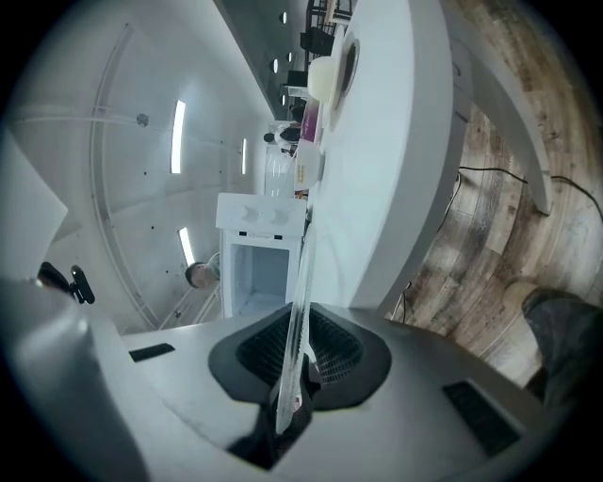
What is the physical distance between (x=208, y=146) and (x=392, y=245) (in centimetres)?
485.3

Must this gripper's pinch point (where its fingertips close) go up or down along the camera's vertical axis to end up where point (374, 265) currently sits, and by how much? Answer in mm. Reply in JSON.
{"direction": "up", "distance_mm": 39}

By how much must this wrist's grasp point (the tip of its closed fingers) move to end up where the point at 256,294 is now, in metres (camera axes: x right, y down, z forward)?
(-0.232, 0.229, 0.543)

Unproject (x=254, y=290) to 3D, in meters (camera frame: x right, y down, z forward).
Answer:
(-0.253, 0.269, 0.665)

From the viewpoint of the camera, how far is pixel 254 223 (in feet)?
1.19

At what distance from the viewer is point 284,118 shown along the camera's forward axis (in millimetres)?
3780

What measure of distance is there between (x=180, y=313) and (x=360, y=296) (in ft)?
12.02

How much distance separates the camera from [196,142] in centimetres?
263.4

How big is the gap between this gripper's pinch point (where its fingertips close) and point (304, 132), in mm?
377

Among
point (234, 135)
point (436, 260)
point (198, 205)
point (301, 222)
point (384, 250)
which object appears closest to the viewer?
point (384, 250)

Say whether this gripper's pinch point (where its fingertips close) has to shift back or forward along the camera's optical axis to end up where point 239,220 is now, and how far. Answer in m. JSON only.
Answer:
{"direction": "forward", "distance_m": 0.253}

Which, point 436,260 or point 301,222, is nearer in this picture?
point 301,222

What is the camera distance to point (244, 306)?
0.53m

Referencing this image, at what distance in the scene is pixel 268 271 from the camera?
0.67 meters

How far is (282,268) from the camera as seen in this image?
0.68 meters

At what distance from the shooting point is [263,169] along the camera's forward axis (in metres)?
4.82

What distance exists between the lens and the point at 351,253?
104 millimetres

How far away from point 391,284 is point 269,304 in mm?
635

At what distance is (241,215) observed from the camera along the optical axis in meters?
0.35

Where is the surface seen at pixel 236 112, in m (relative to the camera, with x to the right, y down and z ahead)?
(-2.166, -3.872, 3.341)

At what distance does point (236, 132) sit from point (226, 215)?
5655mm

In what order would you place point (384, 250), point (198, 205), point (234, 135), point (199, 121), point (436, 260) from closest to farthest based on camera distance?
1. point (384, 250)
2. point (436, 260)
3. point (199, 121)
4. point (198, 205)
5. point (234, 135)

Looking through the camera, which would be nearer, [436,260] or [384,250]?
[384,250]

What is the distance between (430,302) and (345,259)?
3.096 ft

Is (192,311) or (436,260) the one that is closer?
(436,260)

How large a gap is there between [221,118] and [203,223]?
3231 millimetres

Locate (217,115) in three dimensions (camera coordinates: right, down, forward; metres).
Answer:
(-2.490, -3.424, 2.902)
